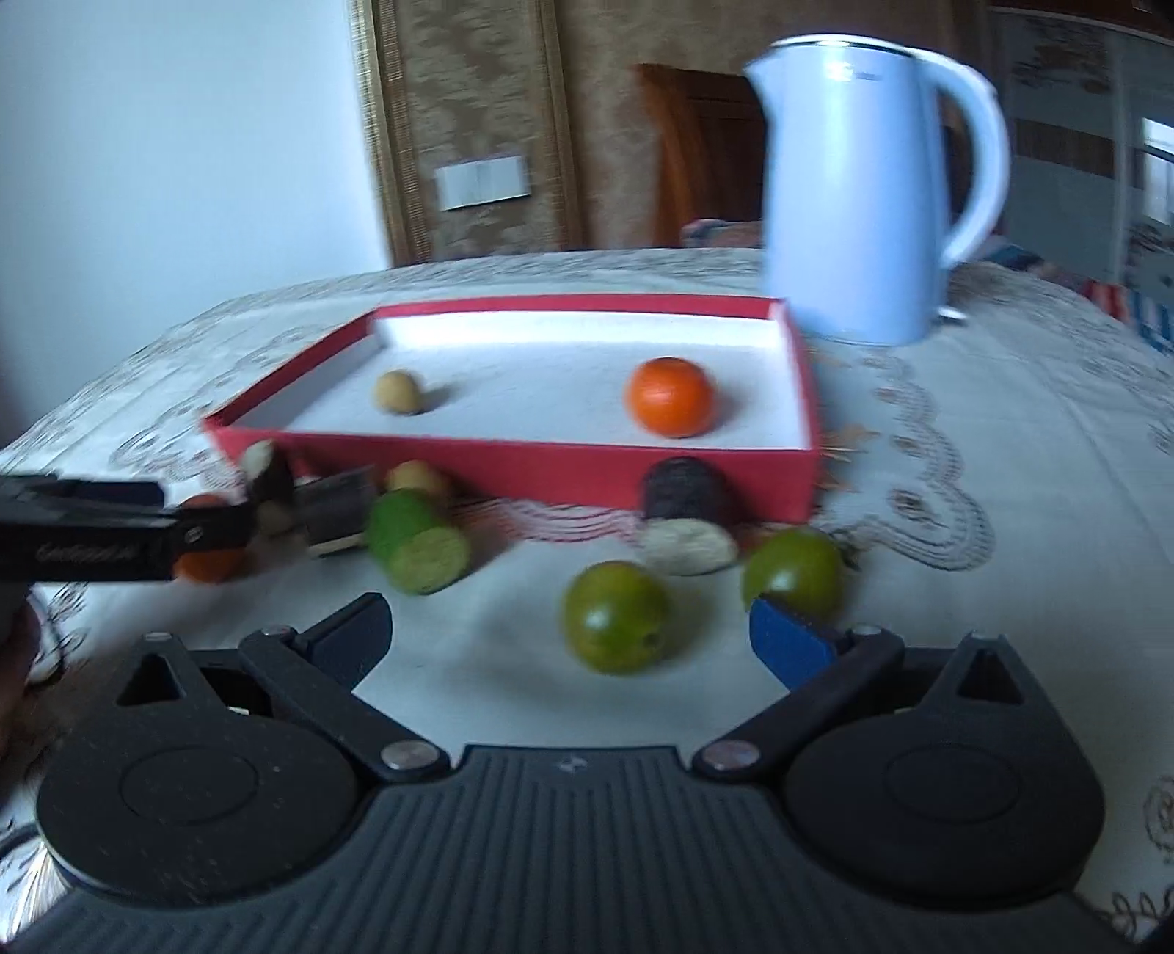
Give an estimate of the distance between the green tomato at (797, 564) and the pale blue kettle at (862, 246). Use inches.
11.5 inches
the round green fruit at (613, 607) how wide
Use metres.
0.029 metres
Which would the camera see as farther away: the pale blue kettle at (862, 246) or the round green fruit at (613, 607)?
the pale blue kettle
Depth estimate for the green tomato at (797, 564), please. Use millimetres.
148 millimetres
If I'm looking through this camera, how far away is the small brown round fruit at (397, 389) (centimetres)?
30.6 centimetres
